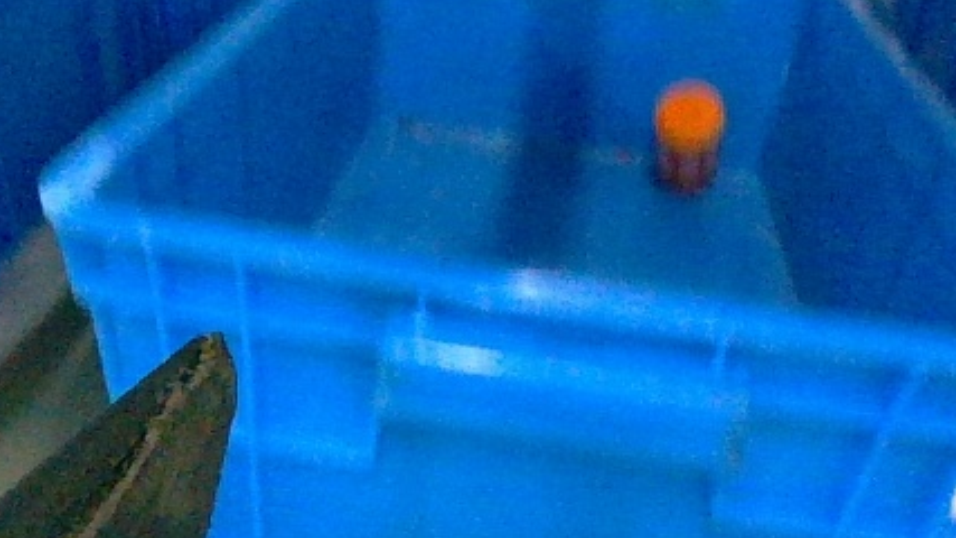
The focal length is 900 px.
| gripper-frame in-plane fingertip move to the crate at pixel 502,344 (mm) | 5 left and 91 down |
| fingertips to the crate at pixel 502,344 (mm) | 154 |
